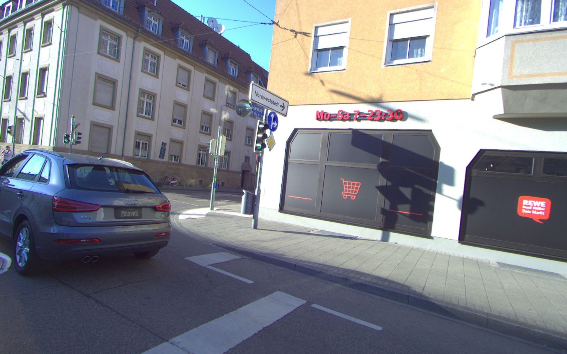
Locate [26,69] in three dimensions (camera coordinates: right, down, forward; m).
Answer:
(-19.58, -8.43, 22.11)

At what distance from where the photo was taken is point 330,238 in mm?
8371

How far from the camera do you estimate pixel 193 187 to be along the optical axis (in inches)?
1149

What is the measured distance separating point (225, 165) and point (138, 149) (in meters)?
10.5

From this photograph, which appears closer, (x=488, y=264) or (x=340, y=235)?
(x=488, y=264)

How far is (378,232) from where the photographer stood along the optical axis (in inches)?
347

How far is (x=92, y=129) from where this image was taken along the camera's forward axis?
69.4ft

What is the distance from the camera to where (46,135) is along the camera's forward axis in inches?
778

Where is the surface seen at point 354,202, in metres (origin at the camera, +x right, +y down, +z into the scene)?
(2.21, 0.53, 9.26)

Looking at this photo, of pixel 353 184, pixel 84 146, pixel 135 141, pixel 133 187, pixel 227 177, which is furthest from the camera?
pixel 227 177

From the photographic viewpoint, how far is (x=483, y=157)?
7.67 m

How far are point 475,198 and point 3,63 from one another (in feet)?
114

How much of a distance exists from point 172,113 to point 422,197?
23.9 metres

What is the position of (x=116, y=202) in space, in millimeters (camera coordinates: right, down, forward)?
(-2095, 214, 3631)

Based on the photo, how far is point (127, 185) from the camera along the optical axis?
4.53 metres

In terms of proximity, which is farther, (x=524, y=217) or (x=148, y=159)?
(x=148, y=159)

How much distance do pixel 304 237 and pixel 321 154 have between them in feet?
9.84

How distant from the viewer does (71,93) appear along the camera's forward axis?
1975 centimetres

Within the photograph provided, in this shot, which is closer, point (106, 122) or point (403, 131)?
point (403, 131)

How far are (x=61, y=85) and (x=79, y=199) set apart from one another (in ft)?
69.6

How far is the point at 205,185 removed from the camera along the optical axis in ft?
100.0

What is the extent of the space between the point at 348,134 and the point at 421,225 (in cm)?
346

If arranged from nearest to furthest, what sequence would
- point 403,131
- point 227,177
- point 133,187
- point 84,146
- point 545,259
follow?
point 133,187, point 545,259, point 403,131, point 84,146, point 227,177
